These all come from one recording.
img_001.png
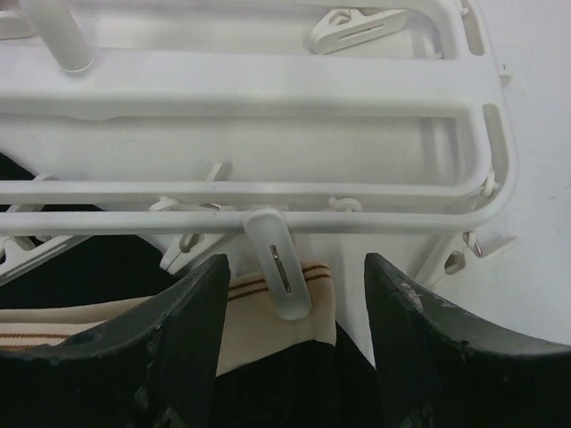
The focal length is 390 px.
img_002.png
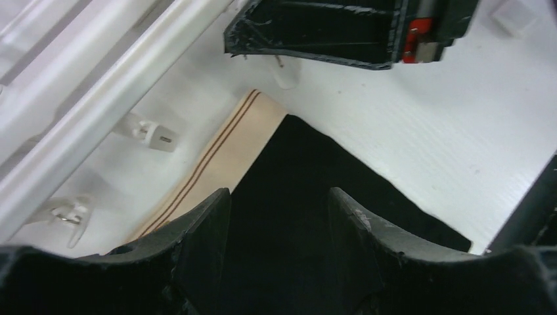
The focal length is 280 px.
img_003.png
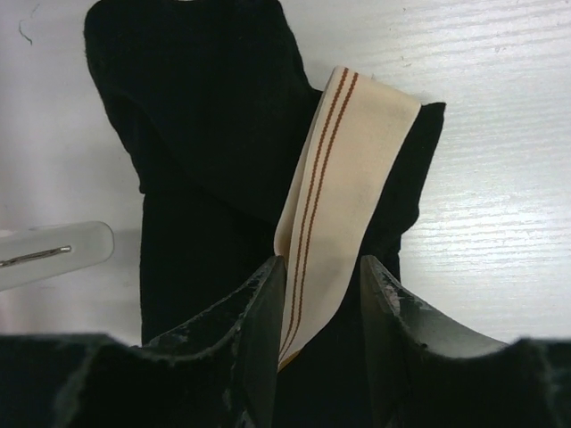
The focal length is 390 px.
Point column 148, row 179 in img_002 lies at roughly 208 mm from the camera.
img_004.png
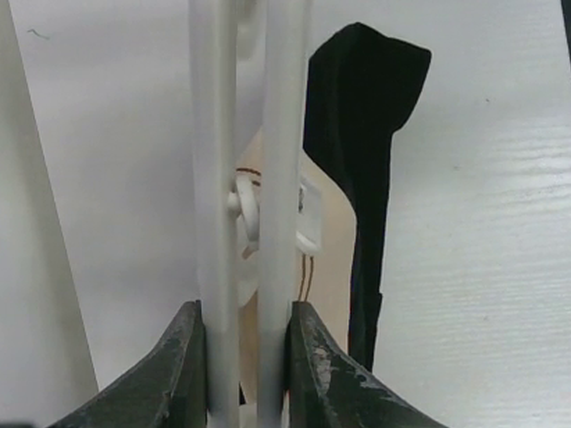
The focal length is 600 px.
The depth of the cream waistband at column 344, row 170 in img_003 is 139 mm.
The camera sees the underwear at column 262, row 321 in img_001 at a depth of 157 mm.
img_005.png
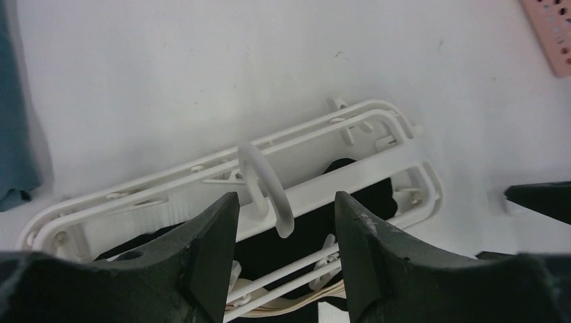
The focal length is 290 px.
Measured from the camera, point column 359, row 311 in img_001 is 174 mm away.
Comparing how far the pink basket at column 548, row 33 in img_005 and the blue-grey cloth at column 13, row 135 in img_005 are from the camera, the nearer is the blue-grey cloth.
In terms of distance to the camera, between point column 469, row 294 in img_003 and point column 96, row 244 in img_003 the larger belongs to point column 469, row 294 in img_003.
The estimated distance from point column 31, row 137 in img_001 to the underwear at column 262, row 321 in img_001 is 134 mm.
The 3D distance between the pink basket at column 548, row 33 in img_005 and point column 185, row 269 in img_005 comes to 507 mm.
